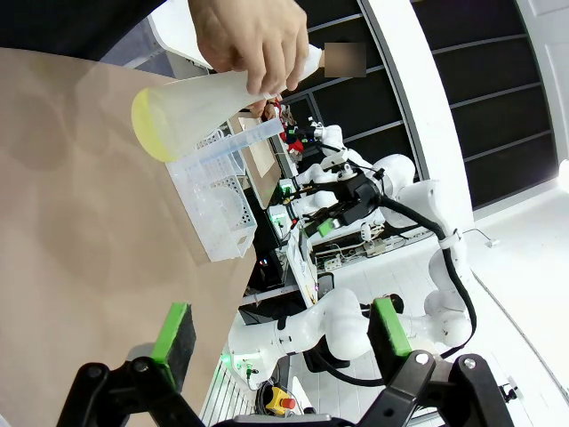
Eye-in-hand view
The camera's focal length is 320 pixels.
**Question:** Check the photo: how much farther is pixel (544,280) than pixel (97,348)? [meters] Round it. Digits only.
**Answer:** 2.31

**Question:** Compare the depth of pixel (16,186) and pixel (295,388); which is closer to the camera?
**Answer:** pixel (16,186)

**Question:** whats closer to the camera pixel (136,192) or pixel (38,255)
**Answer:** pixel (38,255)

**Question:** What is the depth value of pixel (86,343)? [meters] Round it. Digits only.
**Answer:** 0.29

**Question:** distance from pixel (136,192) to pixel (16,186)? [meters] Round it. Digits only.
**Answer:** 0.24

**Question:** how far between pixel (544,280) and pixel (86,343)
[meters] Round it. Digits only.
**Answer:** 3.87

